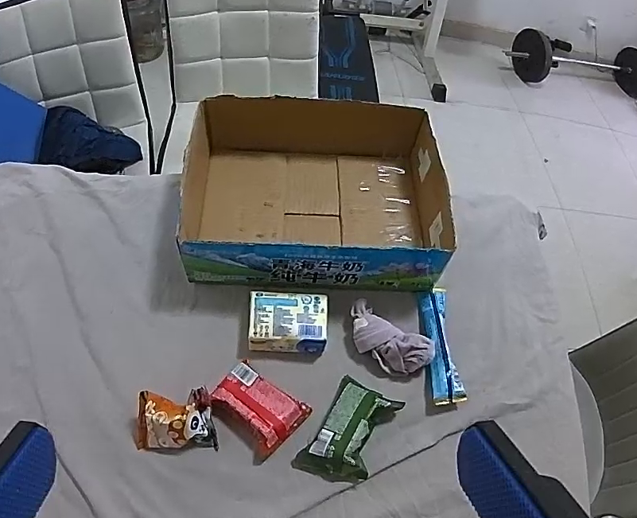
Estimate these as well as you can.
Input: In terms of distance to the camera, which is greater: the spot at (569, 512) or the spot at (466, 140)?
Output: spot at (466, 140)
Input: How far is the spot at (57, 502) from me, looking through this camera in m? Roughly is fine.
Output: 0.4
Input: How distant is the spot at (266, 100) from the spot at (614, 311) in m? Roughly is fine.
Output: 1.5
Input: Work out how far the spot at (497, 7) is from the camera's viewpoint. In m, please. Roughly is fine.
Output: 2.2
Input: Let me know whether the spot at (266, 100) is farther from the camera than 0.3 m.
Output: Yes
Input: What distance is the spot at (614, 311) from the camera at in m? Roughly is fine.
Output: 1.5
Input: How far from the camera would you say the spot at (569, 271) is in m? Roughly is fine.
Output: 1.6
